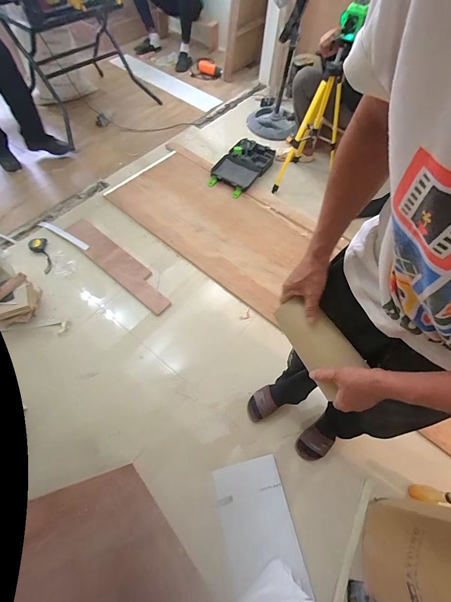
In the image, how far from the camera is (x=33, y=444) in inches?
37.51

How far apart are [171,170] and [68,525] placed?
69.10 inches

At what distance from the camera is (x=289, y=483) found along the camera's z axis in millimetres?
1018

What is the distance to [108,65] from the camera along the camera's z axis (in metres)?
2.079

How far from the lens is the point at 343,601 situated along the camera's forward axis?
832 mm

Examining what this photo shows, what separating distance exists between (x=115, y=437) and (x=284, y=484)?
648mm

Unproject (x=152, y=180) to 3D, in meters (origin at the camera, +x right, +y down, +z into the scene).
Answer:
(-0.450, -0.743, 1.693)

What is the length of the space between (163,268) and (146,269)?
86 millimetres

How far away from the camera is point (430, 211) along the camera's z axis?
21.1 cm

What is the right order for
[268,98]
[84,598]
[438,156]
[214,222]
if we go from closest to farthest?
1. [438,156]
2. [84,598]
3. [214,222]
4. [268,98]

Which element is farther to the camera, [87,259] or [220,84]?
[220,84]

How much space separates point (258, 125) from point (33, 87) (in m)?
1.618

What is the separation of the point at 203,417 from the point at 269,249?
2.910ft

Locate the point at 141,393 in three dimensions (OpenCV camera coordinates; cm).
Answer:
(-34.0, 37.2, 110.6)

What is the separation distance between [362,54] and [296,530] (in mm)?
1224

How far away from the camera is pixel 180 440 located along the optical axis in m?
1.038

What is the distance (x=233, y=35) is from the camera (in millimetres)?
1920

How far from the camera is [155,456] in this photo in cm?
99.3

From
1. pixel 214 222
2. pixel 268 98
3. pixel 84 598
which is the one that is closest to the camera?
pixel 84 598

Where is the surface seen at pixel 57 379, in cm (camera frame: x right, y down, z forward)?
(-67.4, 31.5, 110.1)

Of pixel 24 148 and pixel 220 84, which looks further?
pixel 220 84

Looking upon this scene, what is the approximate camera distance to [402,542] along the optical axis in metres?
0.749

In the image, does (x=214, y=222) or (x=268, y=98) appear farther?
(x=268, y=98)
